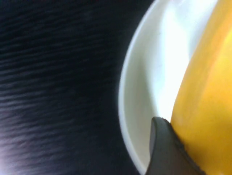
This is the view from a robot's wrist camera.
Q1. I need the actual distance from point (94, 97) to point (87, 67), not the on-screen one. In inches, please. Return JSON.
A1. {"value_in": 0.6}

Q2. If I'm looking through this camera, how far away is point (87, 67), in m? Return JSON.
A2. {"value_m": 0.111}

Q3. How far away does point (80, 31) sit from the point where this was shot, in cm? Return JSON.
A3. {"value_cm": 10.7}

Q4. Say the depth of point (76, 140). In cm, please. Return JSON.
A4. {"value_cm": 12.0}

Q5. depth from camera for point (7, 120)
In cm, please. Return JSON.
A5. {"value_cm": 11.7}

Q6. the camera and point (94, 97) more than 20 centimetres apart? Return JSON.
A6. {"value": false}

